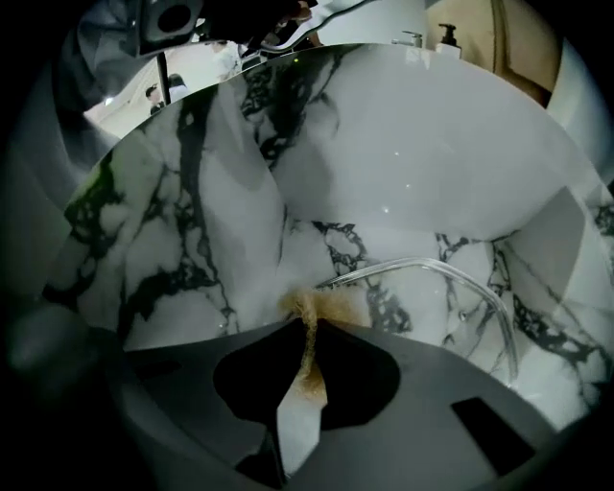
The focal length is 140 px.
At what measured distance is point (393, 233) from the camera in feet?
0.550

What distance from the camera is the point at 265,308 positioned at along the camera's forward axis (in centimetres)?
14.8

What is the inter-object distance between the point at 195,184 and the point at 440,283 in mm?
236

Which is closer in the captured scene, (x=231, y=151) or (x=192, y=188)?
(x=192, y=188)

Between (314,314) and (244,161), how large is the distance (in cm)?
13.6

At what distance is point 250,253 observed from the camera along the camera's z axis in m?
0.124

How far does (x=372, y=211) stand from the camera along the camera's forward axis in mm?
158

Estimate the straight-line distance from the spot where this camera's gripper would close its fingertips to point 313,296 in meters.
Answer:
0.021

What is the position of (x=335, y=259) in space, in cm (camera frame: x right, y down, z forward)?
(3.2, 1.4, 16.7)

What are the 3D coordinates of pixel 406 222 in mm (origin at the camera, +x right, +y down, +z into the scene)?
(122, -30, 158)

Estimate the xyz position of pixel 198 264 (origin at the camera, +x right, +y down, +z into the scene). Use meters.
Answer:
(-0.067, 0.010, 0.075)

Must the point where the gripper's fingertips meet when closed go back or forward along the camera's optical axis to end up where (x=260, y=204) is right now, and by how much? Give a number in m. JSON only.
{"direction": "forward", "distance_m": 0.024}

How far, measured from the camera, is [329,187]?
0.143 metres

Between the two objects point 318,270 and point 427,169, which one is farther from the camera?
point 318,270

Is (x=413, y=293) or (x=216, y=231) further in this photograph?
(x=413, y=293)

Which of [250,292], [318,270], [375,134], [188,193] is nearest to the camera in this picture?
[188,193]

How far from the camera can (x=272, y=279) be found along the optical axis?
162mm

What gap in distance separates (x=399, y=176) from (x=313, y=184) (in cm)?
8.4

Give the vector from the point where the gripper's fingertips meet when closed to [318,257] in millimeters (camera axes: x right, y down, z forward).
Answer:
(20, -41, 66)

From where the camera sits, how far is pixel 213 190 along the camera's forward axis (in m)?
0.080

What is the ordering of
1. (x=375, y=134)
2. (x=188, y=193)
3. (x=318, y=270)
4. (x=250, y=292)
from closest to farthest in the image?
1. (x=188, y=193)
2. (x=375, y=134)
3. (x=250, y=292)
4. (x=318, y=270)

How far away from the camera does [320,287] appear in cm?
15.1

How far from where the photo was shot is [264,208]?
0.137 m

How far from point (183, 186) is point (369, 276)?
0.174 m

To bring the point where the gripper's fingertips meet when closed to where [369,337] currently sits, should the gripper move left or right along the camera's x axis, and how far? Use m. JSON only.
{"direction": "right", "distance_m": 0.041}

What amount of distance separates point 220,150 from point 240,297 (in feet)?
0.374

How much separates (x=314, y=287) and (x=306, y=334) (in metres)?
0.057
